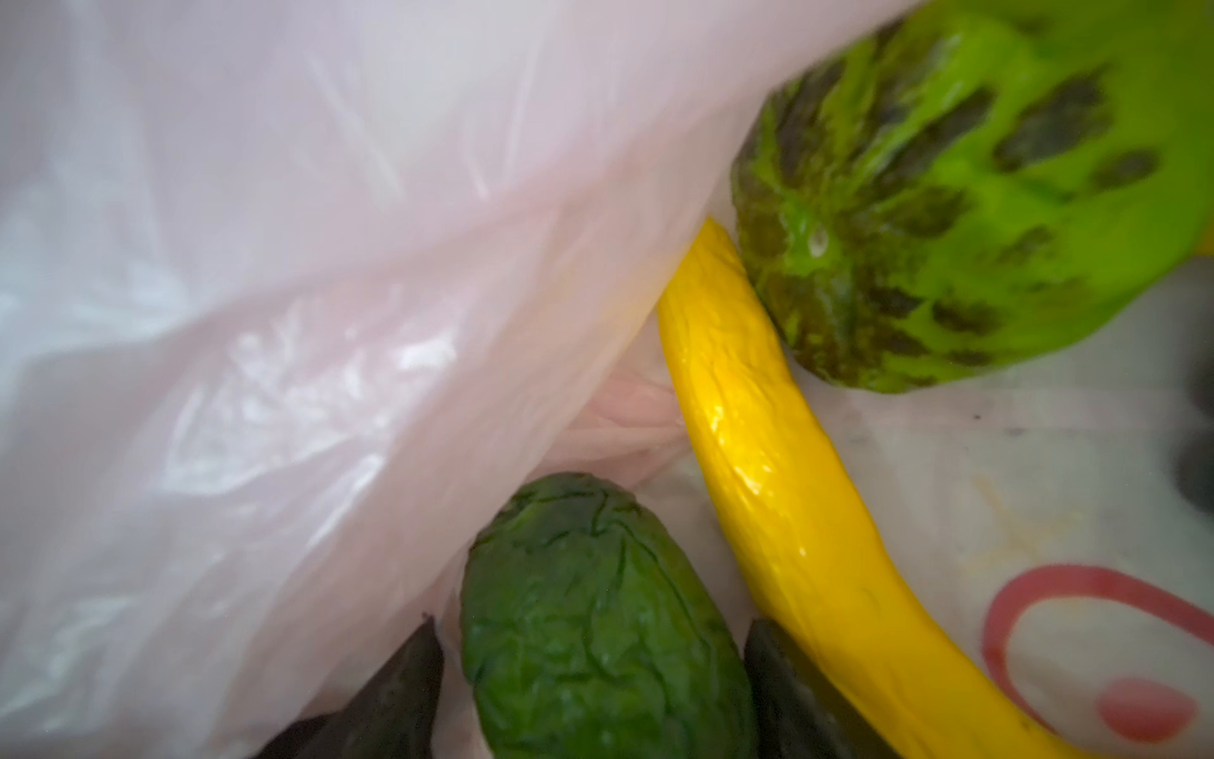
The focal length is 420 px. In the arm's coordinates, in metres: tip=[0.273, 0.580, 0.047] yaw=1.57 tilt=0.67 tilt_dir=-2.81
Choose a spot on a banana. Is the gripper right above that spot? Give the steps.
Banana: at (788, 473)
Where the gripper would land: (589, 645)
Error right in the picture ≈ 0.043 m
Error up in the picture ≈ 0.035 m
Picture right, in the arm's axes = (cos(yaw), sin(yaw)) = (cos(1.57), sin(1.57)) = (0.001, 1.000)
Picture up, in the arm's axes = (-sin(yaw), cos(yaw)) = (-1.000, 0.001)
Move = error right * picture right + error up * picture up = 0.043 * (0.001, 1.000) + 0.035 * (-1.000, 0.001) = (-0.035, 0.043) m
Target = tip + move = (0.273, 0.580) + (-0.035, 0.043) = (0.238, 0.623) m
Distance to move = sqrt((-0.035)^2 + 0.043^2) = 0.055 m
Lined up (within 0.02 m)? 0.055 >= 0.02, so no
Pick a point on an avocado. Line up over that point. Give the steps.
Avocado: at (604, 625)
Where the gripper would land: (589, 645)
Error right in the picture ≈ 0.009 m
Error up in the picture ≈ 0.011 m
Picture right, in the arm's axes = (cos(yaw), sin(yaw)) = (cos(1.57), sin(1.57)) = (0.001, 1.000)
Picture up, in the arm's axes = (-sin(yaw), cos(yaw)) = (-1.000, 0.001)
Move = error right * picture right + error up * picture up = 0.009 * (0.001, 1.000) + 0.011 * (-1.000, 0.001) = (-0.011, 0.009) m
Target = tip + move = (0.273, 0.580) + (-0.011, 0.009) = (0.262, 0.589) m
Distance to move = sqrt((-0.011)^2 + 0.009^2) = 0.014 m
Lined up to begin with (within 0.02 m)? 0.014 < 0.02, so yes
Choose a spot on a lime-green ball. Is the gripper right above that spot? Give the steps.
Lime-green ball: at (985, 197)
Where the gripper would land: (589, 645)
Error right in the picture ≈ 0.061 m
Error up in the picture ≈ 0.067 m
Picture right, in the arm's axes = (cos(yaw), sin(yaw)) = (cos(1.57), sin(1.57)) = (0.001, 1.000)
Picture up, in the arm's axes = (-sin(yaw), cos(yaw)) = (-1.000, 0.001)
Move = error right * picture right + error up * picture up = 0.061 * (0.001, 1.000) + 0.067 * (-1.000, 0.001) = (-0.067, 0.061) m
Target = tip + move = (0.273, 0.580) + (-0.067, 0.061) = (0.206, 0.641) m
Distance to move = sqrt((-0.067)^2 + 0.061^2) = 0.091 m
Lined up (within 0.02 m)? 0.091 >= 0.02, so no
